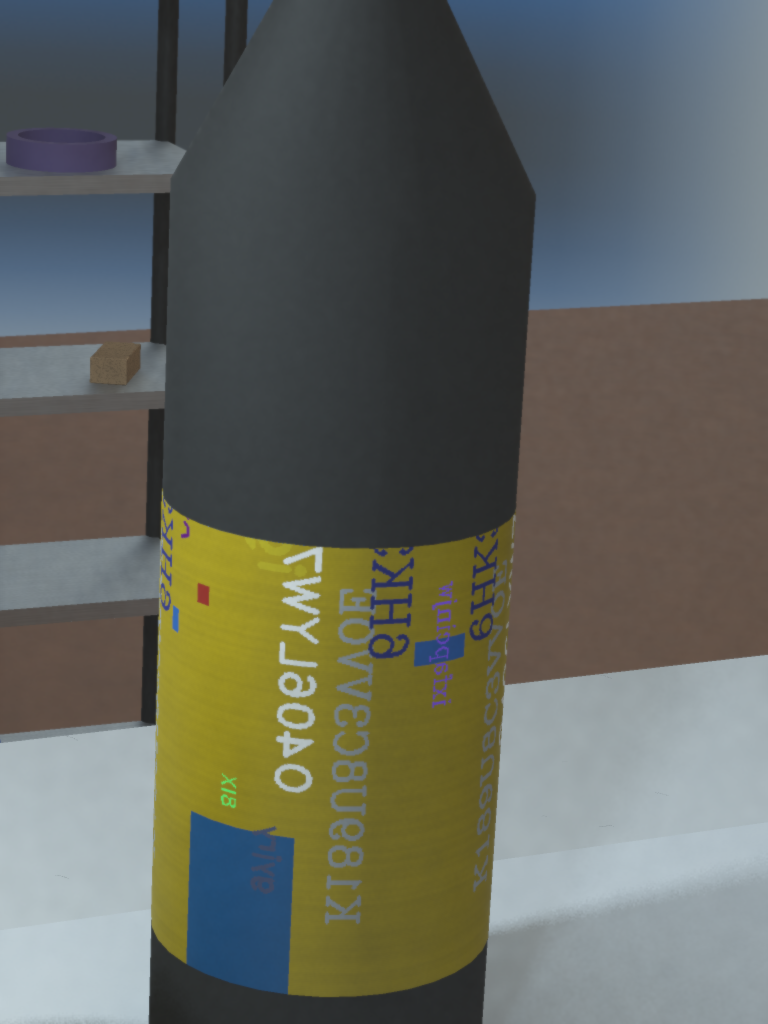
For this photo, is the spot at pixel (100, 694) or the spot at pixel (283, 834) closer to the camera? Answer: spot at pixel (283, 834)
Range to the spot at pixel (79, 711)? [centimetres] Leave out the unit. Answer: 323.5
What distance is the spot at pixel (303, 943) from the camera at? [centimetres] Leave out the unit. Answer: 64.8
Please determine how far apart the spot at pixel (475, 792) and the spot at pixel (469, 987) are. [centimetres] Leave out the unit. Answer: 5.5
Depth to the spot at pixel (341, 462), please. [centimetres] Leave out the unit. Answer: 61.4
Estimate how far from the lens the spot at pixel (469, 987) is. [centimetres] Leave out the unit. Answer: 67.7
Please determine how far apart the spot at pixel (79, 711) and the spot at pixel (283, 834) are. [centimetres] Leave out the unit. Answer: 262.2
